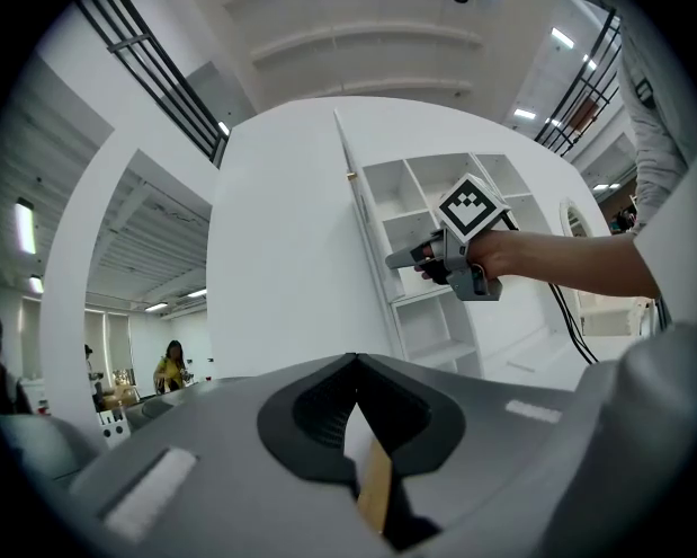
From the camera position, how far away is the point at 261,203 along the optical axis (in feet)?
3.414

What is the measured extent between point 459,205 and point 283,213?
1.038 meters

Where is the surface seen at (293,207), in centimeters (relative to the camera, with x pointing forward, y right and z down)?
(99.3, -34.8, -44.5)

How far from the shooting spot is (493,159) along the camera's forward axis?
2.215ft

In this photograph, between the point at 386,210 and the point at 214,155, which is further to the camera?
the point at 214,155

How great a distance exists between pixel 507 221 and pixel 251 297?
109.1cm

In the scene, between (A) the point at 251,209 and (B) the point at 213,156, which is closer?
(A) the point at 251,209

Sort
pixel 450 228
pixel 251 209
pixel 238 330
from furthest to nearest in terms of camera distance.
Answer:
pixel 251 209, pixel 238 330, pixel 450 228

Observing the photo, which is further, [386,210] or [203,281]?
[203,281]

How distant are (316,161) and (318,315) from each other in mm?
1043

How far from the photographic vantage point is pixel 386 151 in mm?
1005

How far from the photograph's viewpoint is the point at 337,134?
1103 mm

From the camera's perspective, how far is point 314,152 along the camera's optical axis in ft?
3.552

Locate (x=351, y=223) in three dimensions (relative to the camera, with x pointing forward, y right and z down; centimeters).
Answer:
(91.9, 1.8, -30.9)

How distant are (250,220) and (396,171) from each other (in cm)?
95.9

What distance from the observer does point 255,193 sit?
1.072m

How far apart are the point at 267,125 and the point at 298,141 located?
2.047 feet

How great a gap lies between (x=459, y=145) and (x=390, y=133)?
557mm

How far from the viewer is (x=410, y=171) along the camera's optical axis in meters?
0.662

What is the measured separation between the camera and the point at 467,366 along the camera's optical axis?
0.567 m

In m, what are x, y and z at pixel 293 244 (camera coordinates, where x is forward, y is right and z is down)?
(0.941, -0.318, -0.200)

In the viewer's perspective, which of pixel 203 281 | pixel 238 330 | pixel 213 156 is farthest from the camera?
pixel 203 281

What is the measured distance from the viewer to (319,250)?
911 millimetres
